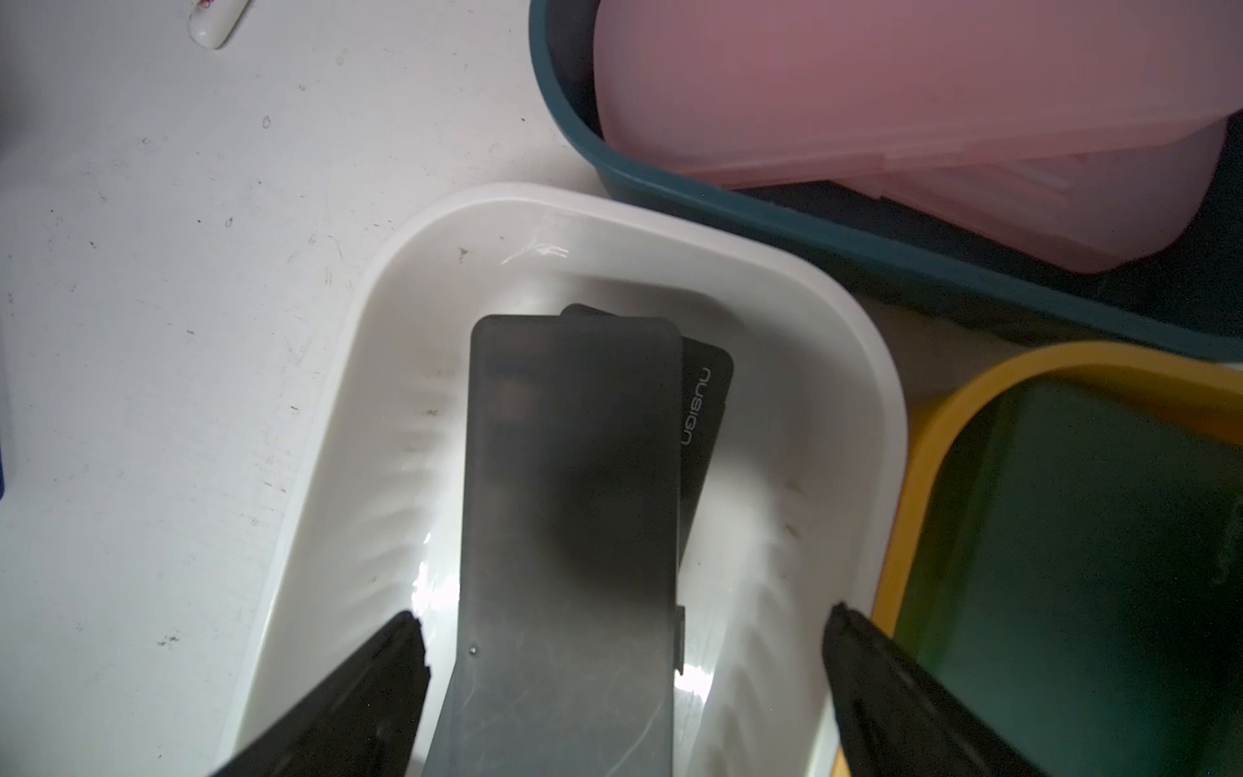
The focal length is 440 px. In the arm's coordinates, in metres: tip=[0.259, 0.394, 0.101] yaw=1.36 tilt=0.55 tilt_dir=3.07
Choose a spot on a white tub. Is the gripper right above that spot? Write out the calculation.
White tub: at (507, 249)
Where the gripper would land: (634, 577)
Gap right in the image: about -0.044 m
Gap up in the image: about 0.098 m
Image right, in the arm's axes = (cos(yaw), sin(yaw)) = (cos(1.36), sin(1.36)) = (0.209, 0.978)
Image up, in the arm's axes = (-sin(yaw), cos(yaw)) = (-0.978, 0.209)
Move = gap right * image right + gap up * image up = -0.044 * (0.209, 0.978) + 0.098 * (-0.978, 0.209) = (-0.105, -0.023) m
Target = tip + move = (0.259, 0.394) + (-0.105, -0.023) = (0.154, 0.371) m
Length of the move = sqrt((-0.105)^2 + (-0.023)^2) = 0.107 m
Lined up (within 0.02 m)? 0.107 >= 0.02, so no
